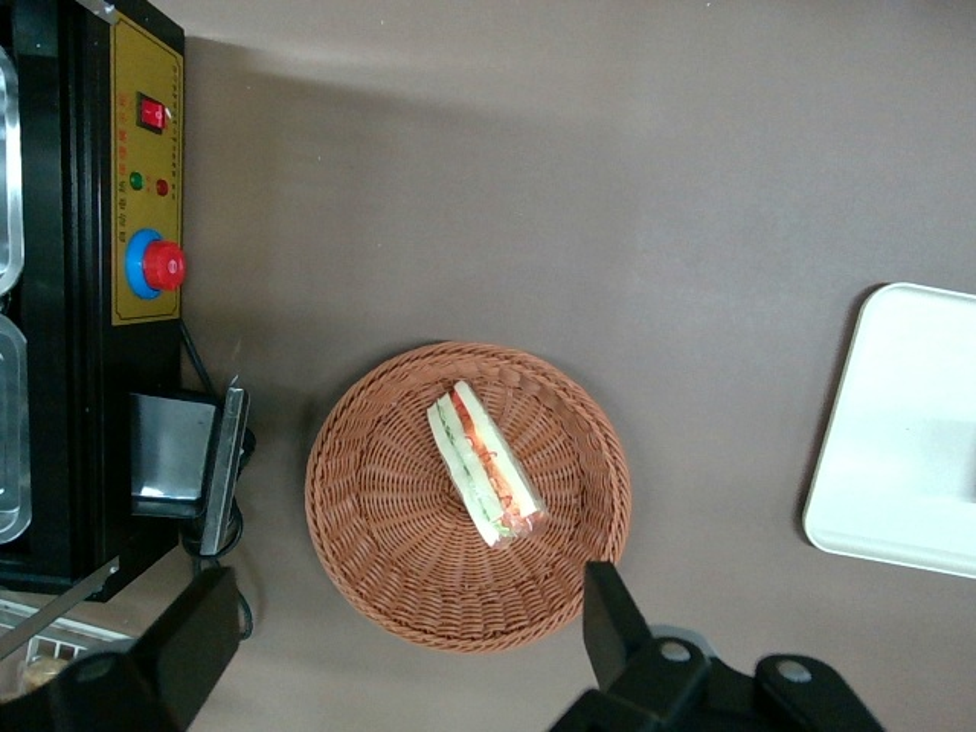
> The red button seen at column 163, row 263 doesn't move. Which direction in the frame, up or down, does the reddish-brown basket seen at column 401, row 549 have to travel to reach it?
Up
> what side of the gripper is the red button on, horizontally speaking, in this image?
Left
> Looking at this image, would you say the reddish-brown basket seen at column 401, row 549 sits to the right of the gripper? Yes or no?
No
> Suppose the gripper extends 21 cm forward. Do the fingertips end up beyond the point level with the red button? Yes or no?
No
